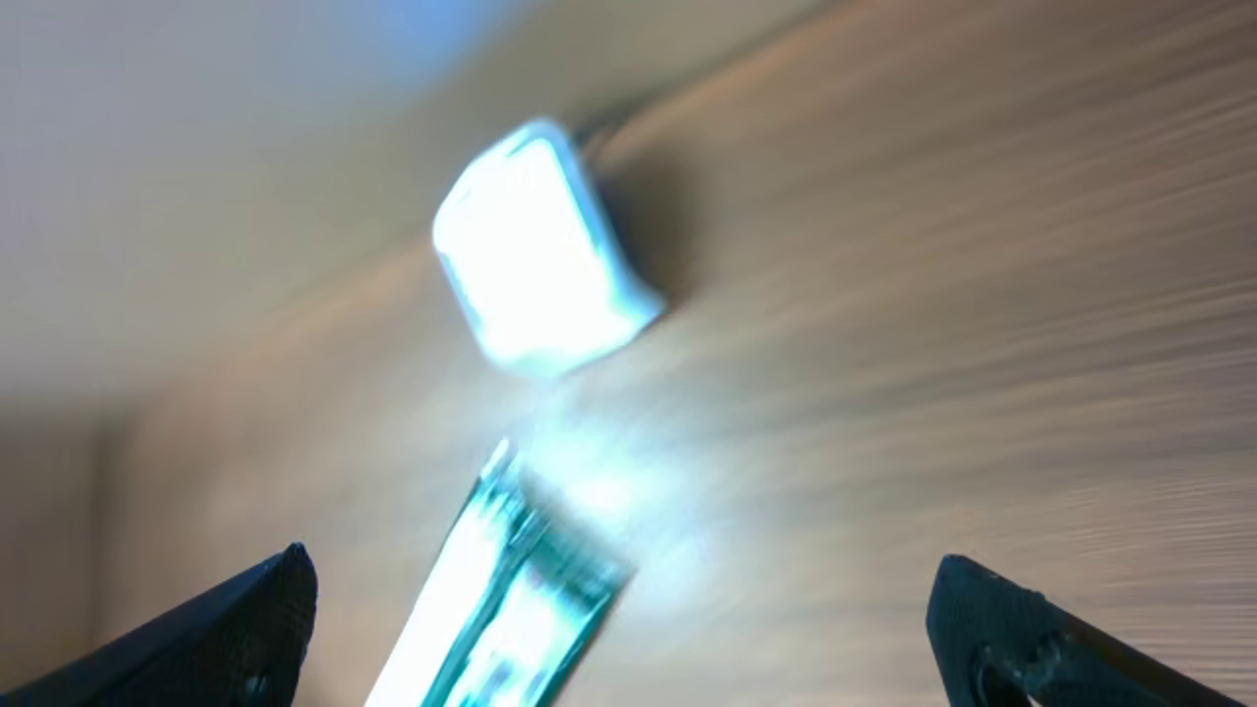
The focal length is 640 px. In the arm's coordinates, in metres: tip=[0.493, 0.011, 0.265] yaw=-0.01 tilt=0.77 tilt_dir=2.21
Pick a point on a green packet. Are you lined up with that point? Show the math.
Green packet: pixel (521, 588)
Going straight down, the gripper lands at: (895, 493)
Gap right in the image ≈ -0.251 m
Gap up in the image ≈ -0.075 m
Image right, in the arm's axes = (cos(yaw), sin(yaw)) = (cos(-0.01), sin(-0.01)) = (1.000, -0.010)
Image up, in the arm's axes = (-sin(yaw), cos(yaw)) = (0.010, 1.000)
Move = gap right · image right + gap up · image up = -0.251 · (1.000, -0.010) + (-0.075) · (0.010, 1.000) = (-0.252, -0.072) m
Target = tip + move = (0.493, 0.011) + (-0.252, -0.072) = (0.241, -0.061) m
Length of the move = √((-0.252)² + (-0.072)²) = 0.262 m
Lined up (within 0.02 m)? 0.262 ≥ 0.02, so no
